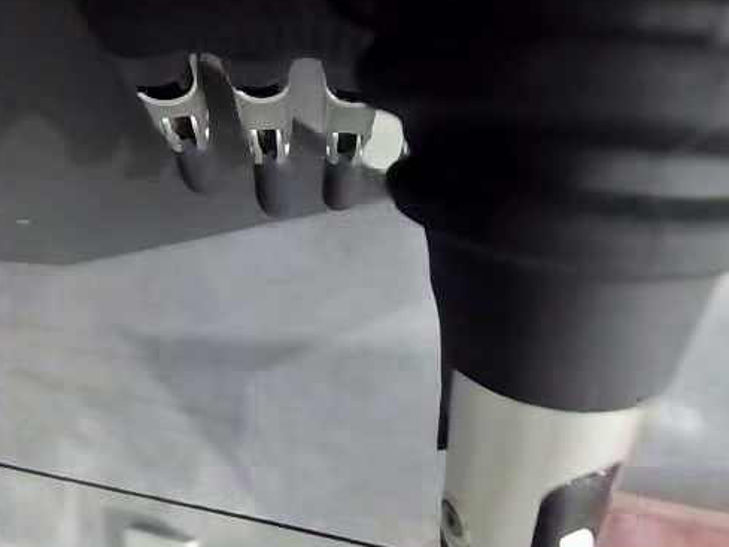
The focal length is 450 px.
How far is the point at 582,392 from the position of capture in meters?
0.065

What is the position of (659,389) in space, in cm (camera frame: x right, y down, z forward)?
(4.8, 1.9, 7.4)

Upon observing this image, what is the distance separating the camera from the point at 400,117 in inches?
2.61

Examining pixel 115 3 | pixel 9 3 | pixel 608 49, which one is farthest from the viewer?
pixel 9 3

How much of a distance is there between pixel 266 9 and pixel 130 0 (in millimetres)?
21

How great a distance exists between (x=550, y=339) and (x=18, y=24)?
0.129m

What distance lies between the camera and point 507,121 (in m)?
0.054

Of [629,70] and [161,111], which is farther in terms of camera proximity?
[161,111]

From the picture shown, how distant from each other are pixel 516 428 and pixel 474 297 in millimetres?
24

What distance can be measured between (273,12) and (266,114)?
66 mm

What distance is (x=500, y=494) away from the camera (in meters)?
0.081

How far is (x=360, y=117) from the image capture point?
122mm

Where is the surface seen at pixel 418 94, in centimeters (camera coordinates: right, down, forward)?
(0.7, -2.4, 5.9)

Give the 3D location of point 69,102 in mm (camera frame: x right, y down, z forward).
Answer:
(-91, -53, 139)

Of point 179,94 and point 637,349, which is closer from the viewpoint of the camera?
point 637,349

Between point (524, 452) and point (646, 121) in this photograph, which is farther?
point (524, 452)

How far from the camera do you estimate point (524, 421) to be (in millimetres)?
71

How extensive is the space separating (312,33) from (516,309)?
53 mm

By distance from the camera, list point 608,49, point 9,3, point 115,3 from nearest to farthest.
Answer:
point 608,49, point 115,3, point 9,3

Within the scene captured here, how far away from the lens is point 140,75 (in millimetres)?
103

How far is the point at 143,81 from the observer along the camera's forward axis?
0.108 meters

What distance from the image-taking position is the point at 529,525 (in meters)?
0.082

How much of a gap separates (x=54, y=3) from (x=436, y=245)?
4.54 inches
